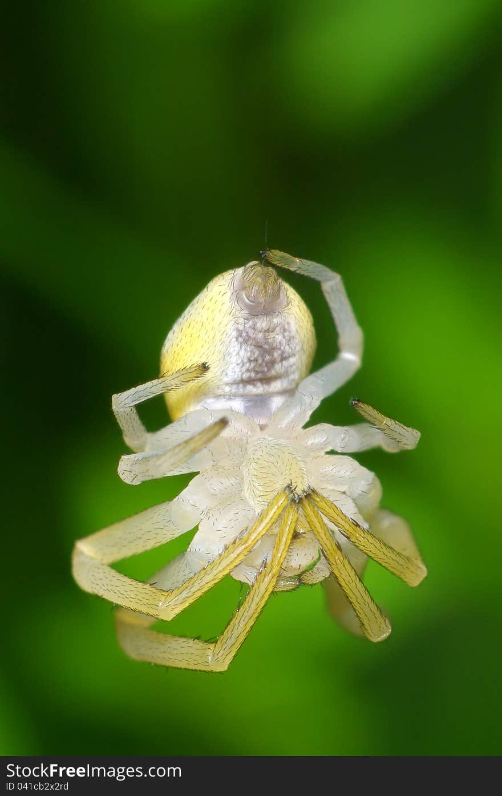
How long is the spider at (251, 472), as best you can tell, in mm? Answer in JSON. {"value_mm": 10}
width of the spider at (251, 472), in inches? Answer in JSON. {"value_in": 0.3}
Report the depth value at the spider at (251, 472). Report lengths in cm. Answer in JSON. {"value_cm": 2.6}
